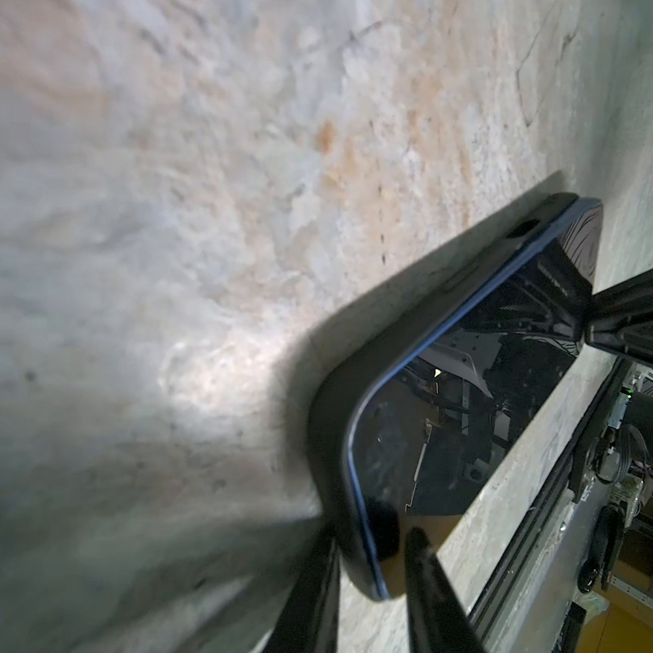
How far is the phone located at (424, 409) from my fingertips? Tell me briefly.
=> The separation between the fingertips and the phone located at (424, 409) measures 3.8 cm.
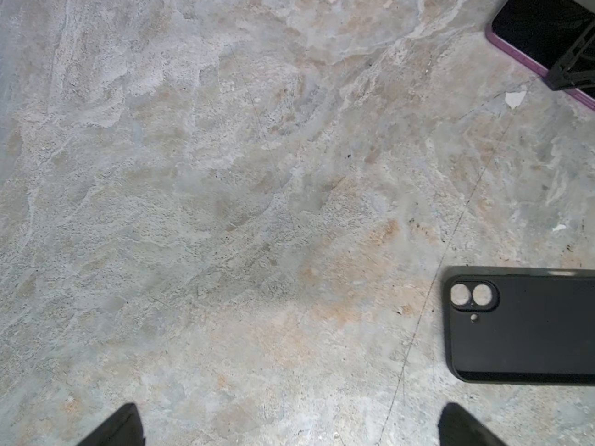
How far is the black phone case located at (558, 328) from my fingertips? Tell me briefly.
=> The separation between the fingertips and the black phone case located at (558, 328) measures 25.3 cm.
